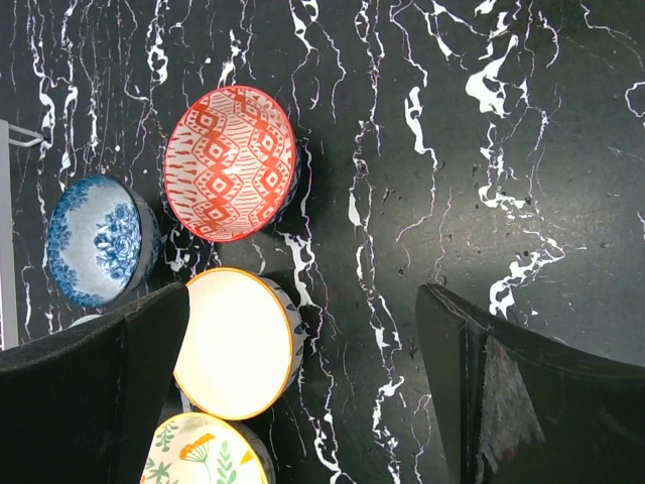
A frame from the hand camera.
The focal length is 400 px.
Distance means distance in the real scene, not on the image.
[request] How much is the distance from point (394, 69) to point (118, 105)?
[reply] I'd say 295 millimetres.
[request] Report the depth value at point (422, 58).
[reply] Estimated at 301 millimetres.
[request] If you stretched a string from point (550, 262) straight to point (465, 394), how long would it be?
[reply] Straight line: 201 millimetres.
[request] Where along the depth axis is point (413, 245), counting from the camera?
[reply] It's roughly 297 millimetres from the lens.
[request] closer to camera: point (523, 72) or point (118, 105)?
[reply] Pretty sure it's point (523, 72).
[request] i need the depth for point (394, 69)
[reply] It's 308 millimetres away.
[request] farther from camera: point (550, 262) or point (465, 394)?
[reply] I think point (550, 262).
